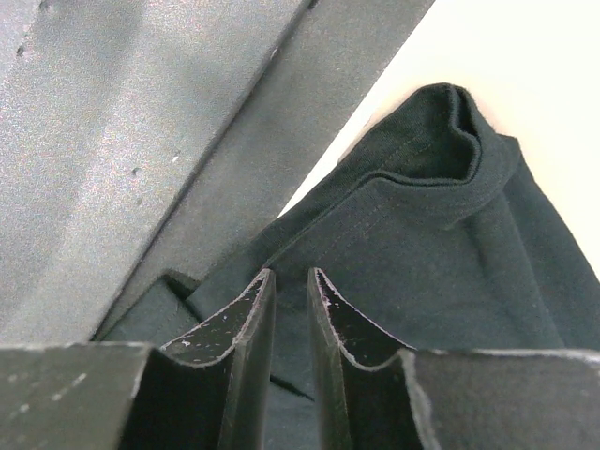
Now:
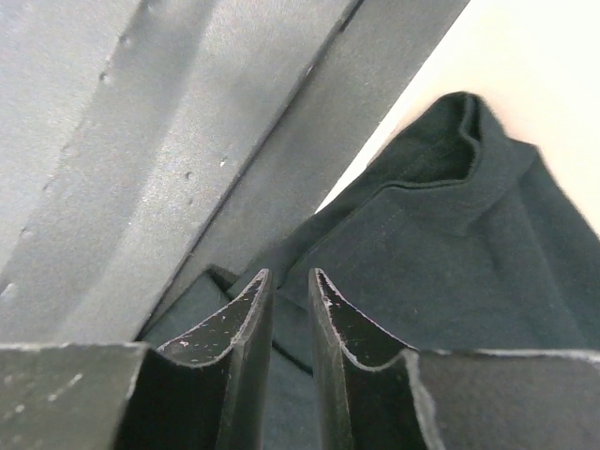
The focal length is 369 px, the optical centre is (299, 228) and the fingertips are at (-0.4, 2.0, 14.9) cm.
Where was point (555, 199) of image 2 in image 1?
[534, 196]
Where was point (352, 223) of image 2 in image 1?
[334, 214]
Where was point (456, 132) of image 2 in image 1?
[444, 126]
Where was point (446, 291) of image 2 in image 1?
[430, 285]
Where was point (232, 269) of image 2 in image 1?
[191, 274]
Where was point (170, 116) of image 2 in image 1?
[110, 103]
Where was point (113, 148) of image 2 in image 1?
[41, 140]
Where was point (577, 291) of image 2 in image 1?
[552, 289]
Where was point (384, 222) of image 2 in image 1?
[369, 213]
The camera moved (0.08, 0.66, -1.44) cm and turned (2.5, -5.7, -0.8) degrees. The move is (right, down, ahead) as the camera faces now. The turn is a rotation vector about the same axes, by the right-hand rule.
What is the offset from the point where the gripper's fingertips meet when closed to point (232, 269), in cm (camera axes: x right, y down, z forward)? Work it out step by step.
In image 1: (191, 274)
Lens distortion: small
With the camera's turn undone = (191, 274) rotated by (-2.5, 5.7, 0.8) degrees = (229, 288)
Parallax in y = 288 − 269 = 19 px
Pixels from centre = 288 − 228 = 60 px
Depth = (focal length × move down − pixels from centre × move ahead) ÷ parallax = (369 × 0.66 − 60 × (-1.44)) ÷ 19 = (243.54 − (-86.4)) ÷ 19 = 329.94 ÷ 19 = 17.4 cm
Right of the camera = (x − centre x) × depth ÷ focal length = (232 − 299) × 17.4 ÷ 369 = -3.2 cm
Down from the camera = (y − centre y) × depth ÷ focal length = (269 − 228) × 17.4 ÷ 369 = 1.9 cm
From the fingertips = (right, down, depth) − fingertips = (-3.2, 1.9, 17.4) − (-0.4, 2.0, 14.9) = (-2.8, -0.1, 2.5) cm
If I closed now, would that point be between the fingertips? no
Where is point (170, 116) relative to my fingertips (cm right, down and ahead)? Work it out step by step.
In image 1: (110, 103)
Lens distortion: small
With the camera's turn undone = (110, 103) rotated by (-2.5, 5.7, 0.8) degrees = (158, 123)
Parallax in x = 158 − 170 = -12 px
Pixels from centre = 158 − 299 = -141 px
Depth = (focal length × move right − pixels from centre × move ahead) ÷ parallax = (369 × 0.08 − (-141) × (-1.44)) ÷ (-12) = (29.52 − 203.04) ÷ (-12) = -173.52 ÷ (-12) = 14.5 cm
Right of the camera = (x − centre x) × depth ÷ focal length = (170 − 299) × 14.5 ÷ 369 = -5.1 cm
Down from the camera = (y − centre y) × depth ÷ focal length = (116 − 228) × 14.5 ÷ 369 = -4.4 cm
From the fingertips = (right, down, depth) − fingertips = (-5.1, -4.4, 14.5) − (-0.4, 2.0, 14.9) = (-4.7, -6.4, -0.4) cm
If I closed now, would that point be between the fingertips? no
